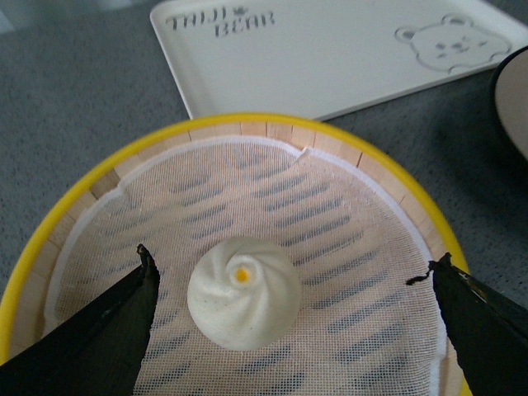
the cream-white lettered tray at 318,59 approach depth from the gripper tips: 31.1 centimetres
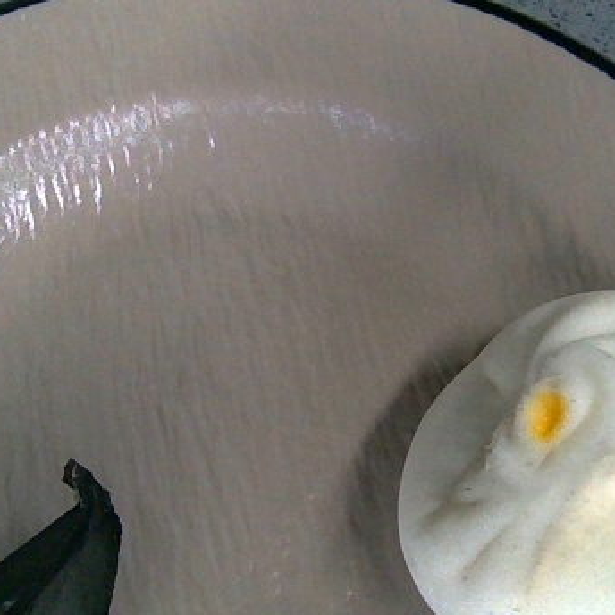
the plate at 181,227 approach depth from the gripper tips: 7.3 centimetres
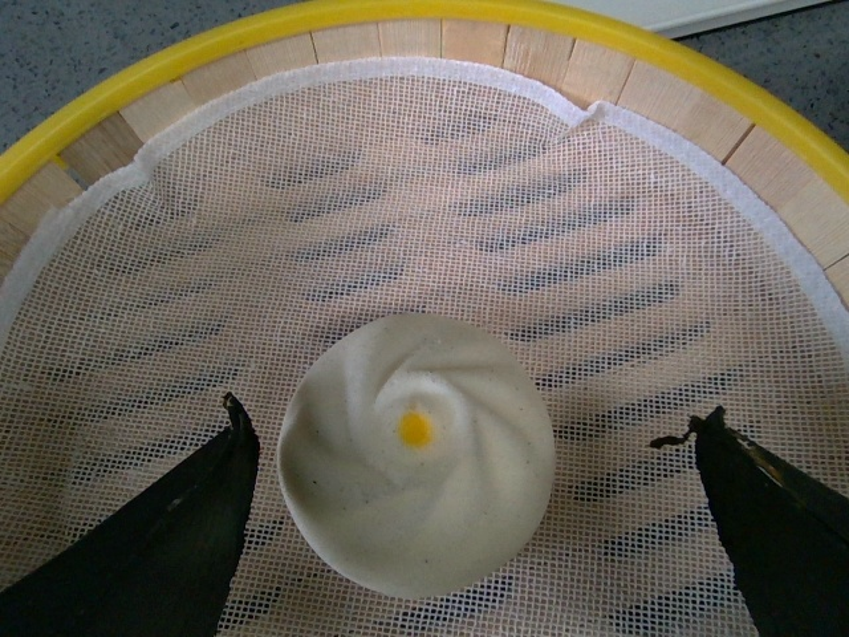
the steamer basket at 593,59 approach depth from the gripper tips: 6.9 centimetres
